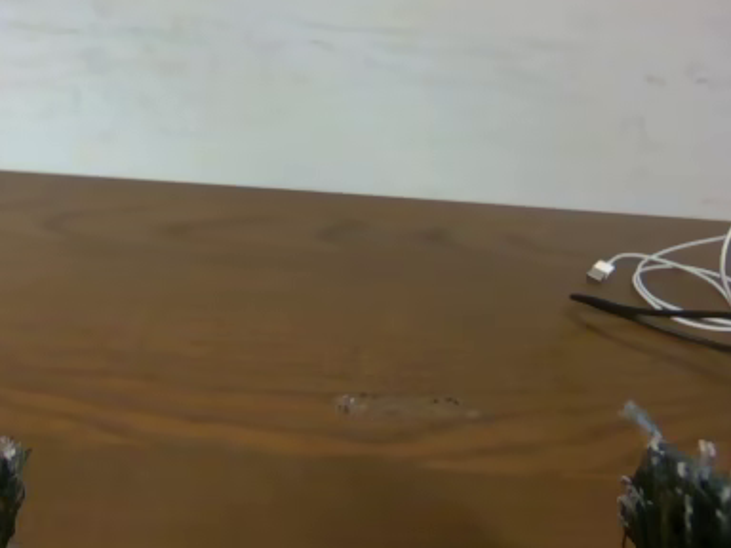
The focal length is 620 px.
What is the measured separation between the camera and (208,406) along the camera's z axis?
1.128ft

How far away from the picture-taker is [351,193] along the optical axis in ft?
2.04

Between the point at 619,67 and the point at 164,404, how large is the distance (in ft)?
1.59

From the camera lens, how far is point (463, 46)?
560 millimetres

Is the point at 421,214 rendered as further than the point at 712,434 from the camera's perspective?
Yes

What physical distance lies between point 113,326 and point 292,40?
0.30 m

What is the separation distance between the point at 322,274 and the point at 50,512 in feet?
0.86

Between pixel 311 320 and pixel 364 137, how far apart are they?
0.24 meters

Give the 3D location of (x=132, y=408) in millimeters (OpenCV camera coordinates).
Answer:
(-132, 76, 335)

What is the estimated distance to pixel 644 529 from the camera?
3.74 inches

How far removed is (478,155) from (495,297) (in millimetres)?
186

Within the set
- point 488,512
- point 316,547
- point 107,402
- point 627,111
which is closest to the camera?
point 316,547

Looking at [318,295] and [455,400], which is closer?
[455,400]

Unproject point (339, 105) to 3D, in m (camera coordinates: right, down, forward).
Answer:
(-0.026, -0.157, 0.580)

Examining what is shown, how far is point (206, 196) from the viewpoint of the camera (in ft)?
1.93

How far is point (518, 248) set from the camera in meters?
0.56

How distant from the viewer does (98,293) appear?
428 millimetres

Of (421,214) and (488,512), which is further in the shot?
(421,214)

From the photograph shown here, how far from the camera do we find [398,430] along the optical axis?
345 mm

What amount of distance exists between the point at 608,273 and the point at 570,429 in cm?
20.4

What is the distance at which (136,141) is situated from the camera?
589 mm

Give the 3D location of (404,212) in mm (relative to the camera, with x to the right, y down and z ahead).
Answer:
(35, -59, 598)

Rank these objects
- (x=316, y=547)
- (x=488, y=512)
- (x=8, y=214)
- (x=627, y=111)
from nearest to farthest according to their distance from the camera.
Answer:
(x=316, y=547) → (x=488, y=512) → (x=8, y=214) → (x=627, y=111)
